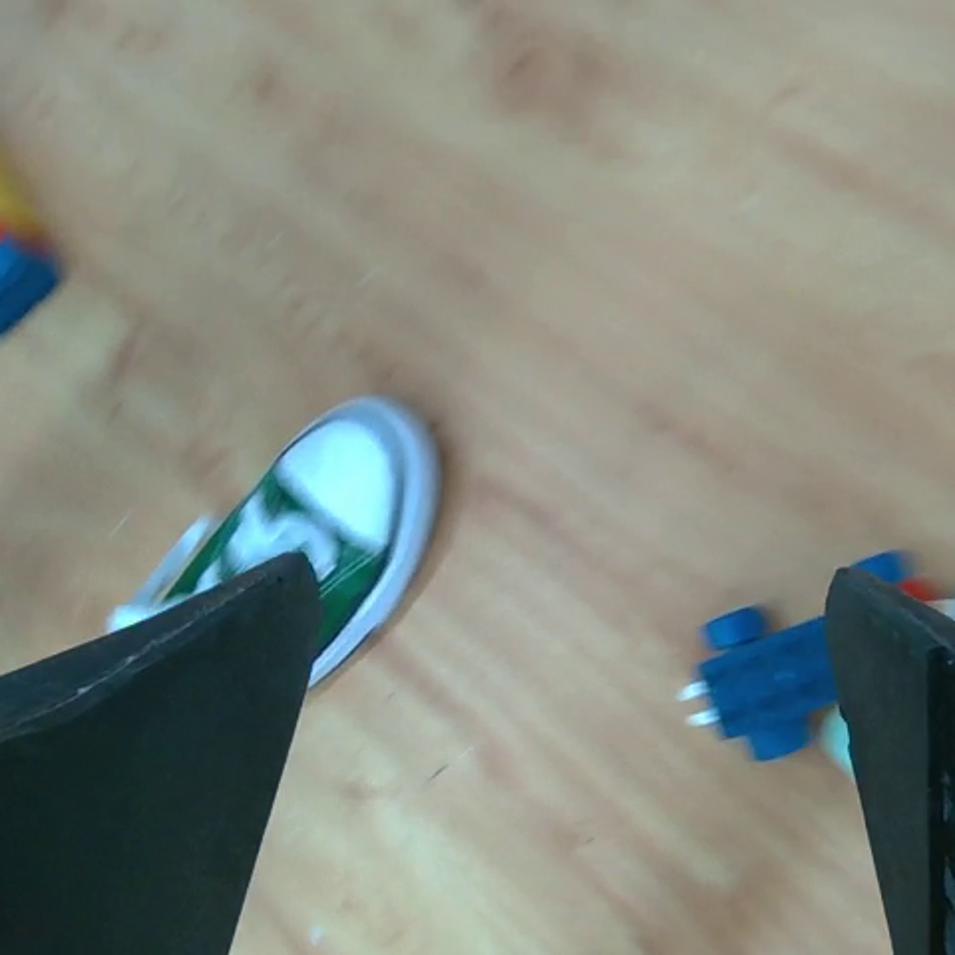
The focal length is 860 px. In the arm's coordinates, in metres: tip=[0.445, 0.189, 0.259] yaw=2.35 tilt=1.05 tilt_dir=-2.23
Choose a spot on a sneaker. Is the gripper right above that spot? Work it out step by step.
Sneaker: at (339, 506)
Spot straight below the gripper: (726, 593)
Error right in the image ≈ -0.174 m
Error up in the image ≈ 0.041 m
Image right, in the arm's axes = (cos(yaw), sin(yaw)) = (cos(2.35), sin(2.35)) = (-0.703, 0.711)
Image up, in the arm's axes = (-sin(yaw), cos(yaw)) = (-0.711, -0.703)
Move = error right × image right + error up × image up = -0.174 × (-0.703, 0.711) + 0.041 × (-0.711, -0.703) = (0.093, -0.153) m
Goal = tip + move = (0.445, 0.189) + (0.093, -0.153) = (0.538, 0.036) m
Length of the move = √(0.093² + (-0.153)²) = 0.179 m
Lined up (within 0.02 m)? 0.179 ≥ 0.02, so no
